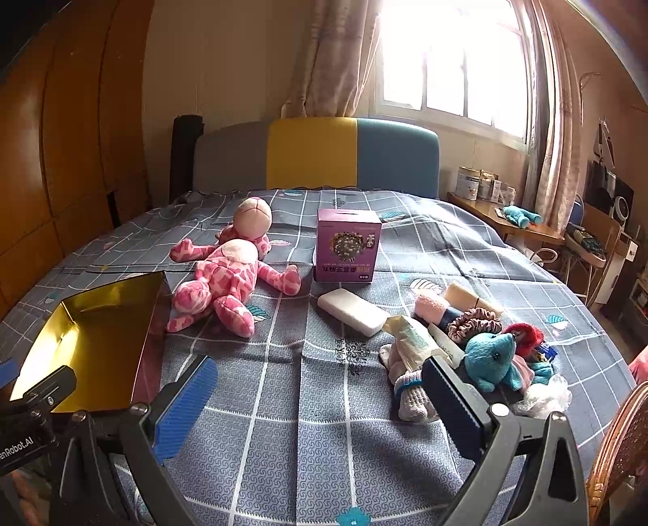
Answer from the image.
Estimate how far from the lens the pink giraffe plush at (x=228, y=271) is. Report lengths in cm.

~32.6 cm

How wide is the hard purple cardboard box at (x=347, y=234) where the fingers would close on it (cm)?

~10.2 cm

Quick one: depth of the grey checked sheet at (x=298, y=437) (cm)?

~19.7 cm

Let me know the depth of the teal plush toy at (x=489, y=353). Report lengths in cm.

~23.3 cm

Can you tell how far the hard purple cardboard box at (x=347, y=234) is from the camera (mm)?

~387 mm

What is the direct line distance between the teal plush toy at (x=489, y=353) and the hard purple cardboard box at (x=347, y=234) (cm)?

~27.0 cm

